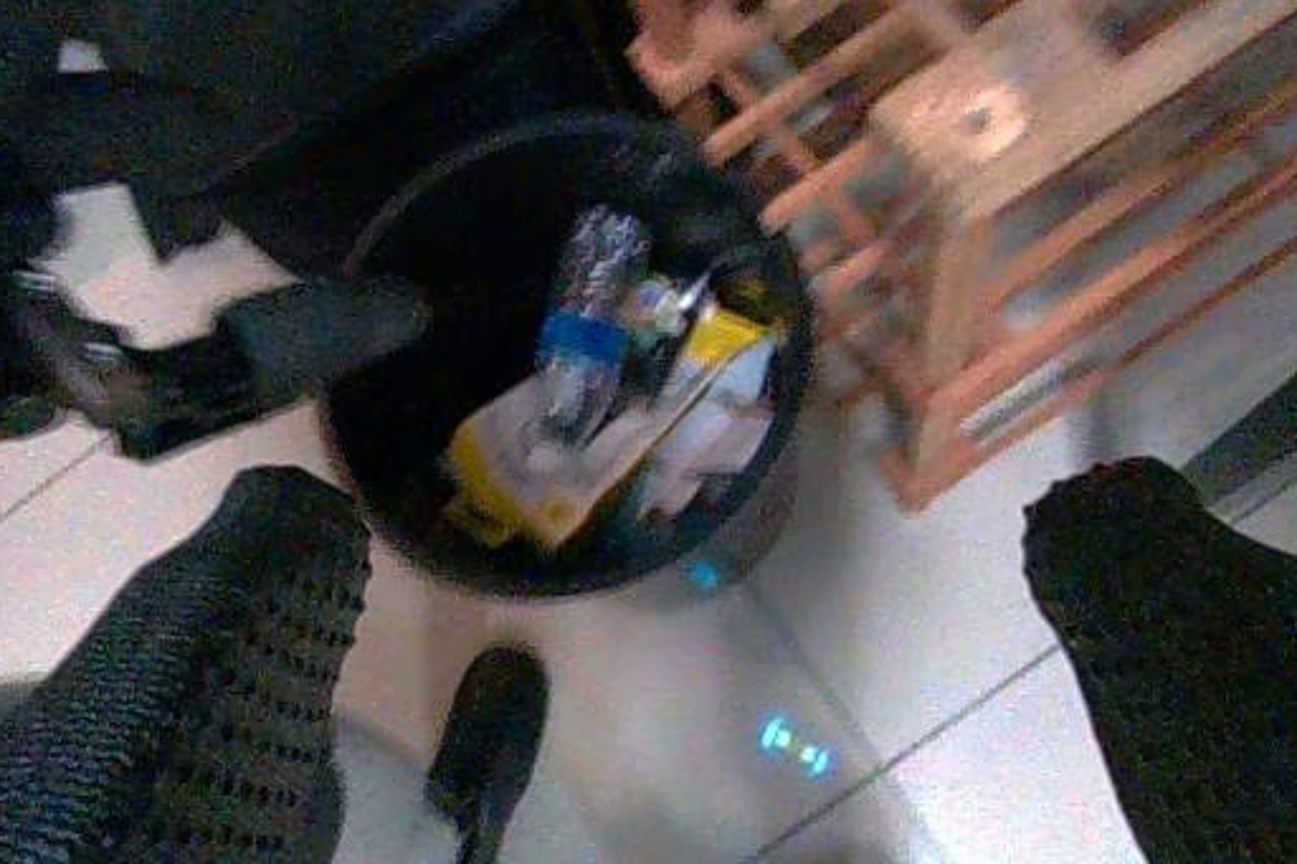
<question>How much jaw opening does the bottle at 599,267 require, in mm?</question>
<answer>Best guess: 45 millimeters.</answer>
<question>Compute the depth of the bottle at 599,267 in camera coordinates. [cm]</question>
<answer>Its depth is about 57.1 centimeters.</answer>
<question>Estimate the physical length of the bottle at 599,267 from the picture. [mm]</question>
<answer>That's around 135 millimeters.</answer>
